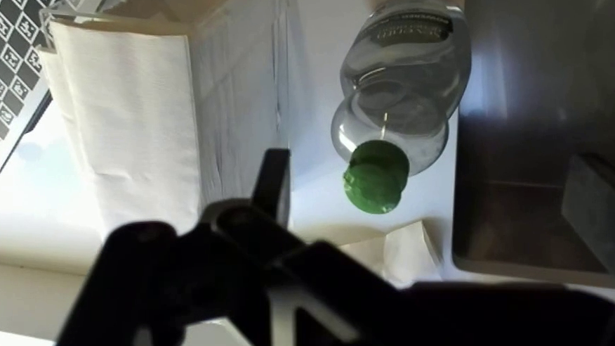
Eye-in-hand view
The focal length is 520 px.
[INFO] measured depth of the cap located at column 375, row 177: 24.5 cm.
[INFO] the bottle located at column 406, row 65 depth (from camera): 30.9 cm.
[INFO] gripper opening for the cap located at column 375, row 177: 2.9 cm.
